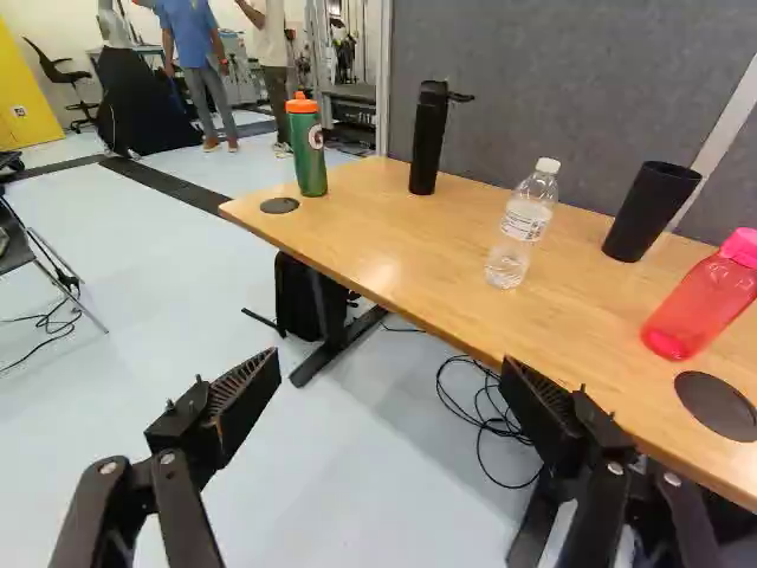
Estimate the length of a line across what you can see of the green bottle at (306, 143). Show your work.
True span ≈ 7.2 cm
Endpoints: (291, 146), (322, 141)
Span in pixels = √((322 − 291)² + (146 − 141)²) = 31 px
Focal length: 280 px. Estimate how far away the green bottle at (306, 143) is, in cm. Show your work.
Distance = focal length × true span / span in pixels = 280 × 7.2 / 31 = 65.0 cm
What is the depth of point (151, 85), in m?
2.932
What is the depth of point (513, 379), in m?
0.165
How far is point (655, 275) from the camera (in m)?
0.500
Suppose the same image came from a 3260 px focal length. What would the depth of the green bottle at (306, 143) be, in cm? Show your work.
Distance = focal length × true span / span in pixels = 3260 × 7.2 / 31 = 757.2 cm
